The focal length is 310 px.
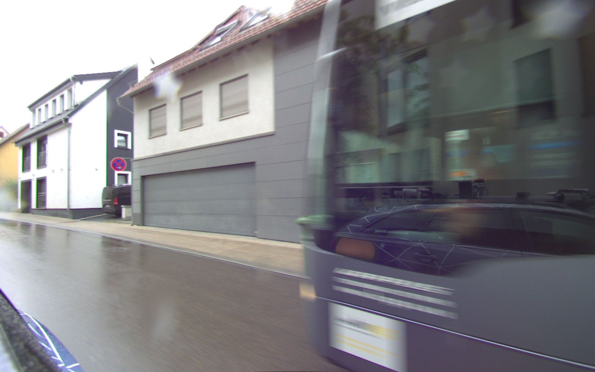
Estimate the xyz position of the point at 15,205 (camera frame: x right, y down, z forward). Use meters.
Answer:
(-23.56, 1.74, 26.24)

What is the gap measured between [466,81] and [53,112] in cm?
2839

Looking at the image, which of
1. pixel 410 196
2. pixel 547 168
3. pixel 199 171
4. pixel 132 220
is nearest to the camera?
pixel 547 168

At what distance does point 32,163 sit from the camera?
76.8ft

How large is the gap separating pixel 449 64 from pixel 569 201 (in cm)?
264

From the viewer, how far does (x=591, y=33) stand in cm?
140

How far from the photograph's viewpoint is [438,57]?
1.69 meters

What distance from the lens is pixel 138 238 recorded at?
10.5 meters

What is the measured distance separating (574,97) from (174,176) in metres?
12.5

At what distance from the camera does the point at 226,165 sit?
10308 mm

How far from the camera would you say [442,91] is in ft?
5.63

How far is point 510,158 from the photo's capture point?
164cm

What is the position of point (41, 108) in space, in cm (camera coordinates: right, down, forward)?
(-1949, -580, 2399)

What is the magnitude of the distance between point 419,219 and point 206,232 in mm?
7548

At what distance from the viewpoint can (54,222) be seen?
1759 cm

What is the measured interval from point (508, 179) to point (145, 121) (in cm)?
1456

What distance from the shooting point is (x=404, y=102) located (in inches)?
73.7

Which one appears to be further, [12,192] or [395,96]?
[12,192]

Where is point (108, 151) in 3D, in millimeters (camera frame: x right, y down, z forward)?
(-12170, -2148, 20377)

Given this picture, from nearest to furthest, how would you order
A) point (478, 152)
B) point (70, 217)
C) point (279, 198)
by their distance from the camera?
point (478, 152) < point (279, 198) < point (70, 217)

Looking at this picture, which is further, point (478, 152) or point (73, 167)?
point (73, 167)

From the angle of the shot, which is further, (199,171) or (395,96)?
(199,171)

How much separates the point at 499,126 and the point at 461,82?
0.98 feet
